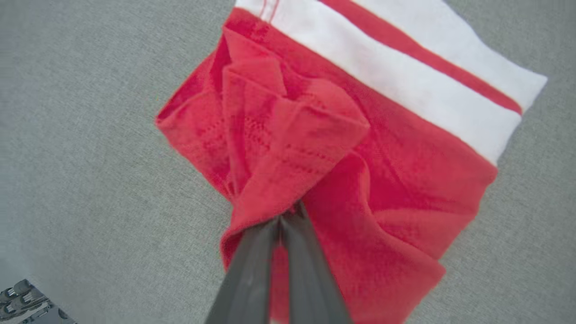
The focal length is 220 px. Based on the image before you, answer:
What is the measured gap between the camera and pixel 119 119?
15.0 cm

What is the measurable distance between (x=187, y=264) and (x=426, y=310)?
15.3 cm

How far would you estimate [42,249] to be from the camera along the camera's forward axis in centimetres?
15.8

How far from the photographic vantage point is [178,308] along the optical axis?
5.70 inches

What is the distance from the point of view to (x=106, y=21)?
0.157m

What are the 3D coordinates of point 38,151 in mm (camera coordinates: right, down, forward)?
(-187, -7, 157)

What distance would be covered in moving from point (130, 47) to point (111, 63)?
1.8cm

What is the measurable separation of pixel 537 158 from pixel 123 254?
0.283 metres

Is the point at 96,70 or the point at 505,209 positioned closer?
the point at 505,209

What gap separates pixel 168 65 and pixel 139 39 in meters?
0.031

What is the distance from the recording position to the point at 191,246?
0.144 metres

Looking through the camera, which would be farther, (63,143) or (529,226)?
(63,143)

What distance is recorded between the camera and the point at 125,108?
15.0cm

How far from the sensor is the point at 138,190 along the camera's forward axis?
0.148 meters

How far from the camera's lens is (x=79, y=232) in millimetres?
153

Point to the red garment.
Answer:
(405, 179)

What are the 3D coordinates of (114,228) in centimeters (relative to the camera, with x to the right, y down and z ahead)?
(-11.9, 4.7, 14.9)

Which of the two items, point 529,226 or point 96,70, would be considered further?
point 96,70
